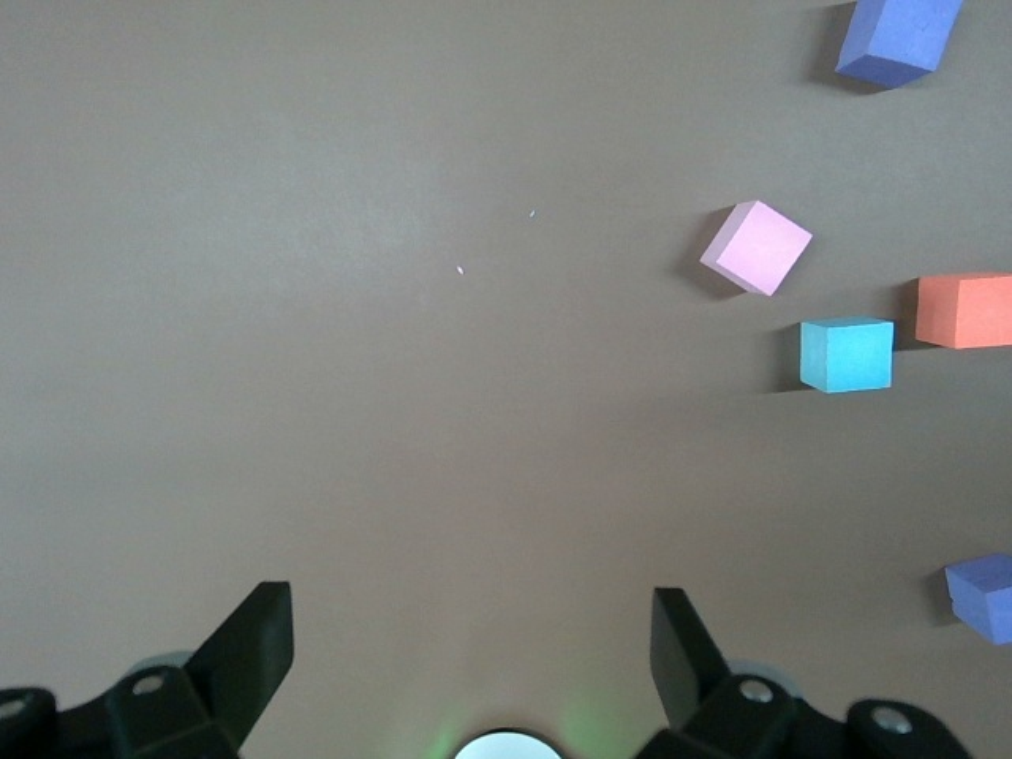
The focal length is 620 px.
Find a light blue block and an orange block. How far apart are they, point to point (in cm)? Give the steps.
Light blue block: pixel (845, 351), depth ≈ 55.9 cm
Orange block: pixel (965, 309), depth ≈ 54.4 cm
Gap across the image ≈ 10.8 cm
Depth gap = 55.9 - 54.4 = 1.5 cm
Straight-line distance = √(gap across the image² + depth gap²) = √(10.8² + 1.5²) = 10.9 cm
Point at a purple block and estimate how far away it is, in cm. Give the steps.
Position in the image: (756, 245)
Opposite edges: (734, 282), (778, 214)
Size in the image = √((778 - 734)² + (282 - 214)²) = 81 px
Actual size ≈ 6.8 cm
Depth = focal length × actual size / size in the image = 620 × 6.8 / 81 = 52.0 cm
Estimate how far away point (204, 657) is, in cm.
11.5
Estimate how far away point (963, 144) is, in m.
0.570
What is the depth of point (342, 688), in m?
0.724
